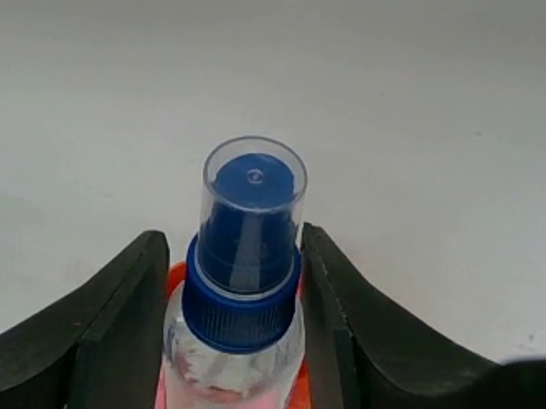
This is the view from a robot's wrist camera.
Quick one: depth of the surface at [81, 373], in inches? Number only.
3.0
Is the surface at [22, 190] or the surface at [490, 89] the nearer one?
surface at [490, 89]
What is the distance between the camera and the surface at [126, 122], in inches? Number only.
21.0
